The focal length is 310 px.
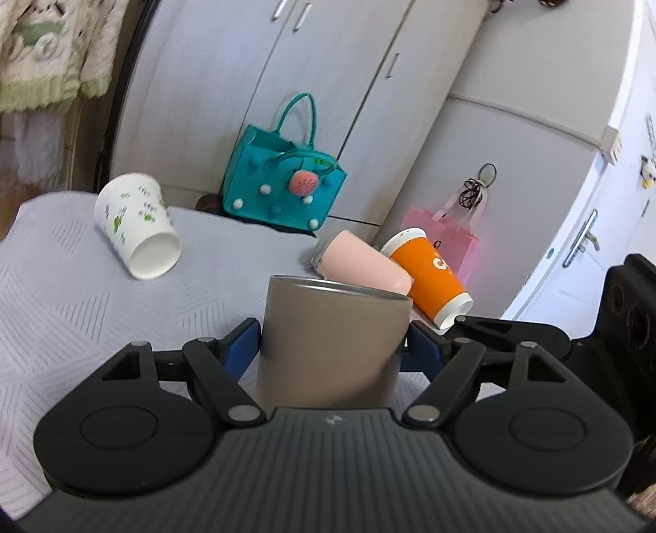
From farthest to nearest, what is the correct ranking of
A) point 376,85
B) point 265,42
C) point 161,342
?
point 376,85 > point 265,42 > point 161,342

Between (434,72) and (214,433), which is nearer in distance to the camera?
(214,433)

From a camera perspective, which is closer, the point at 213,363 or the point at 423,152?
the point at 213,363

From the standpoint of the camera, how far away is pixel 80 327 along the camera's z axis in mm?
155

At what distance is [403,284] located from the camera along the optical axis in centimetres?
33.5

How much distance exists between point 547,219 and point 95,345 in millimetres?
971

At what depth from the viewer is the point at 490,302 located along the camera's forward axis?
841 millimetres

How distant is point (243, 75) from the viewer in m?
0.709

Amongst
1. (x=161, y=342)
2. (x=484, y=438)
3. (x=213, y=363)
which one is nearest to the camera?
(x=484, y=438)

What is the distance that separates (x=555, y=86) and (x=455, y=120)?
44.9cm

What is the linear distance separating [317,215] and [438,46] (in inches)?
31.54

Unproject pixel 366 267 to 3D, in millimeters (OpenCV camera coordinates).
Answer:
(38, 15, 336)

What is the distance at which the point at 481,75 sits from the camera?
37.48 inches

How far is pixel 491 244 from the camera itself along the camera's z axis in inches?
34.21

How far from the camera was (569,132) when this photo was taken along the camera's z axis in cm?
65.2

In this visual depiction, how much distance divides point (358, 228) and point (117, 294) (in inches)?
43.12

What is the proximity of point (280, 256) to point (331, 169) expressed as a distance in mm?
400

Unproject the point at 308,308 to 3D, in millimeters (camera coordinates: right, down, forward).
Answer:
(-9, 21, 119)

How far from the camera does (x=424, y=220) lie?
40.17 inches

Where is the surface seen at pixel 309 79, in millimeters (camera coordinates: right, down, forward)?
(-65, -515, 801)

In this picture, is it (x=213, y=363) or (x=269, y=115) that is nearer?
(x=213, y=363)

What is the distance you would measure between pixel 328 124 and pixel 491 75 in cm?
67.8

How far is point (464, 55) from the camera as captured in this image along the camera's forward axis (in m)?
0.968
